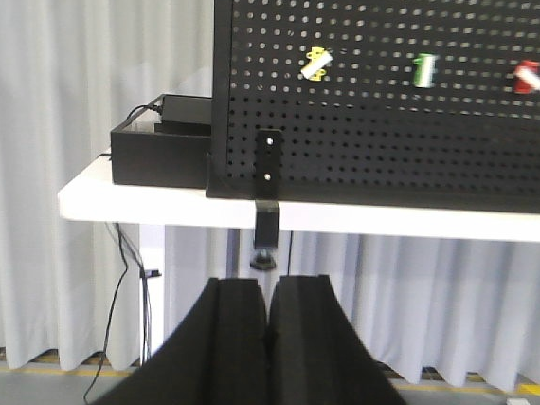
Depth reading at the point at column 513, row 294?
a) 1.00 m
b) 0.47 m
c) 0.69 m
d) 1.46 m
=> d)
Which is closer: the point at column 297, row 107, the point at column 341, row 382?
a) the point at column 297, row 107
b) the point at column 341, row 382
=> b)
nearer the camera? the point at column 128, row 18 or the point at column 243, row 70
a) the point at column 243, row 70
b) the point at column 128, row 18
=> a)
